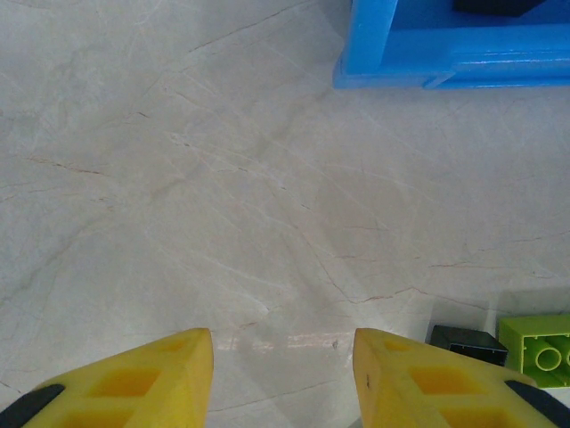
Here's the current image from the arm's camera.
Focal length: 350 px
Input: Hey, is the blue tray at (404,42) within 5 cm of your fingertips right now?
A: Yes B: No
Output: B
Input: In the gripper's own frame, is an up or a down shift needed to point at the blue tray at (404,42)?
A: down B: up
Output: B
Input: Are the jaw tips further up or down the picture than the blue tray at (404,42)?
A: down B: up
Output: A
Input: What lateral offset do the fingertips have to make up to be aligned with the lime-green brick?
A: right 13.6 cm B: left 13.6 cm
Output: A
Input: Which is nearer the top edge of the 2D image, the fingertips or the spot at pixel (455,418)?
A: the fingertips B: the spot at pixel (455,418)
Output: A
